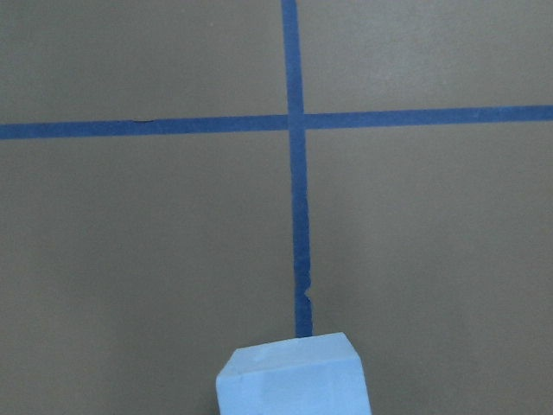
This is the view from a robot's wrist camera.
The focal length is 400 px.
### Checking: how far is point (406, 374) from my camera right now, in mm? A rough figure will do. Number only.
220

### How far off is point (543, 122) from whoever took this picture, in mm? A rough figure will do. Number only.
236

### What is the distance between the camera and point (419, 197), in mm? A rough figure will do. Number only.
233

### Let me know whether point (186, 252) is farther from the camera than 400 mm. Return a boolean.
False

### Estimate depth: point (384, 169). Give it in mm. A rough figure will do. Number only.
236

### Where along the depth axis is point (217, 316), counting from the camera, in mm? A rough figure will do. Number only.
228

